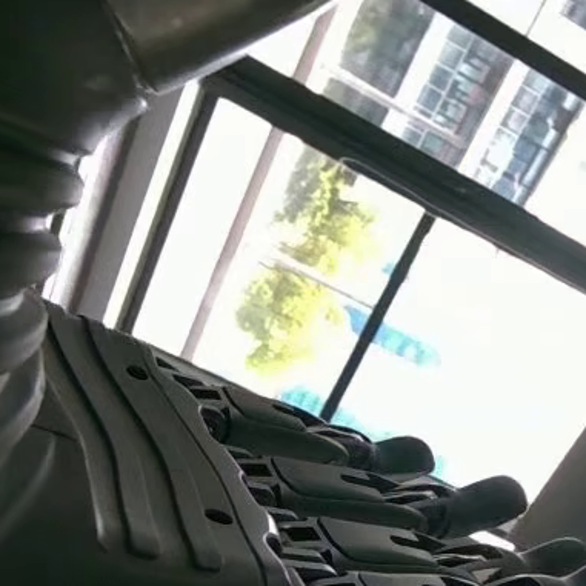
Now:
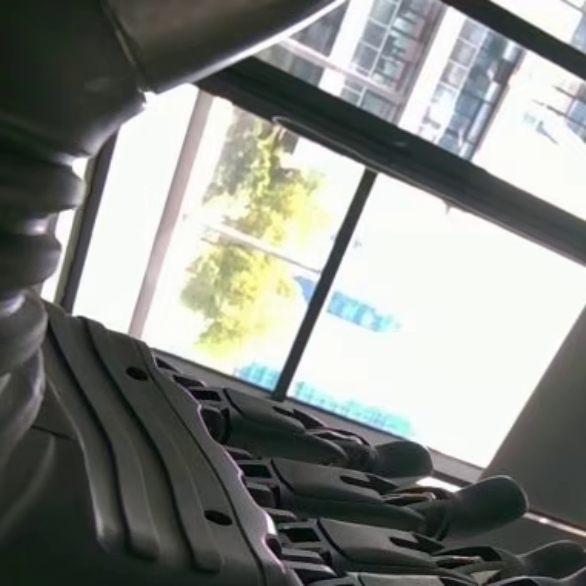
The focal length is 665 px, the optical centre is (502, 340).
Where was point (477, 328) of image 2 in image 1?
[520, 373]
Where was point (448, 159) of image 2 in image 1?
[502, 204]
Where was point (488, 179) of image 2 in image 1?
[540, 226]
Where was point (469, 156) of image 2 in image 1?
[523, 199]
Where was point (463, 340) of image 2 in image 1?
[505, 384]
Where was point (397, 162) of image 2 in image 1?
[453, 205]
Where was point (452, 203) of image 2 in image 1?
[504, 249]
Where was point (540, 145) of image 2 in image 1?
out of view
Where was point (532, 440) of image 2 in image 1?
[567, 491]
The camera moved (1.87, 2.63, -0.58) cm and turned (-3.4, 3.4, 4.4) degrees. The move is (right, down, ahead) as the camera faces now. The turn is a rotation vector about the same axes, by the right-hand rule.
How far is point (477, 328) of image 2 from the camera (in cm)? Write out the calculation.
Match in image 1: (520, 373)
Lens distortion: small
Corrected for the turn = (520, 373) rotated by (3.4, -3.4, -4.4) degrees = (482, 334)
Parallax in y = 334 - 328 = 6 px, too small to triangulate
Estimated depth: about 328.4 cm
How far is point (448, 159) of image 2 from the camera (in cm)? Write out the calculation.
Match in image 1: (502, 204)
Lens distortion: small
Corrected for the turn = (502, 204) rotated by (3.4, -3.4, -4.4) degrees = (450, 164)
Parallax in y = 164 - 159 = 5 px, too small to triangulate
Estimated depth: about 294.6 cm
